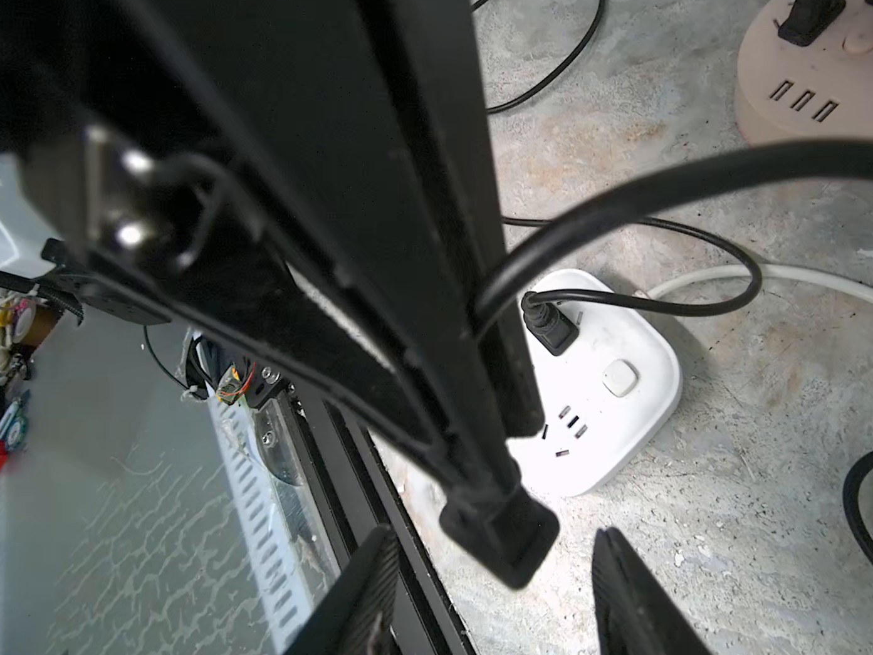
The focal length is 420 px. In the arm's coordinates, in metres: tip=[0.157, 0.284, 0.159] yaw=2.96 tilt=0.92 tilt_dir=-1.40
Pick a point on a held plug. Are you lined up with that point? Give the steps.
Held plug: at (516, 549)
Spot straight below the gripper: (489, 553)
Gap right in the picture: about 0.008 m
Gap up in the picture: about 0.001 m
Picture right, in the arm's axes = (cos(yaw), sin(yaw)) = (cos(2.96), sin(2.96)) = (-0.984, 0.181)
Picture up, in the arm's axes = (-sin(yaw), cos(yaw)) = (-0.181, -0.984)
Move = gap right * picture right + gap up * picture up = 0.008 * (-0.984, 0.181) + 0.001 * (-0.181, -0.984) = (-0.008, 0.000) m
Target = tip + move = (0.157, 0.284) + (-0.008, 0.000) = (0.149, 0.284) m
Distance to move = sqrt((-0.008)^2 + 0.000^2) = 0.008 m
Lined up (within 0.02 m)? 0.008 < 0.02, so yes
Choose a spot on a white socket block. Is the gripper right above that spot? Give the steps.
White socket block: at (625, 409)
Spot straight below the gripper: (489, 553)
Gap right in the picture: about 0.017 m
Gap up in the picture: about 0.049 m
Picture right, in the arm's axes = (cos(yaw), sin(yaw)) = (cos(2.96), sin(2.96)) = (-0.984, 0.181)
Picture up, in the arm's axes = (-sin(yaw), cos(yaw)) = (-0.181, -0.984)
Move = gap right * picture right + gap up * picture up = 0.017 * (-0.984, 0.181) + 0.049 * (-0.181, -0.984) = (-0.026, -0.045) m
Target = tip + move = (0.157, 0.284) + (-0.026, -0.045) = (0.131, 0.239) m
Distance to move = sqrt((-0.026)^2 + (-0.045)^2) = 0.052 m
Lined up (within 0.02 m)? 0.052 >= 0.02, so no
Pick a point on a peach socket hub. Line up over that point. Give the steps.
Peach socket hub: at (864, 89)
Spot straight below the gripper: (489, 553)
Gap right in the picture: about 0.144 m
Gap up in the picture: about 0.182 m
Picture right, in the arm's axes = (cos(yaw), sin(yaw)) = (cos(2.96), sin(2.96)) = (-0.984, 0.181)
Picture up, in the arm's axes = (-sin(yaw), cos(yaw)) = (-0.181, -0.984)
Move = gap right * picture right + gap up * picture up = 0.144 * (-0.984, 0.181) + 0.182 * (-0.181, -0.984) = (-0.175, -0.153) m
Target = tip + move = (0.157, 0.284) + (-0.175, -0.153) = (-0.018, 0.131) m
Distance to move = sqrt((-0.175)^2 + (-0.153)^2) = 0.232 m
Lined up before moving (within 0.02 m)? 0.232 >= 0.02, so no
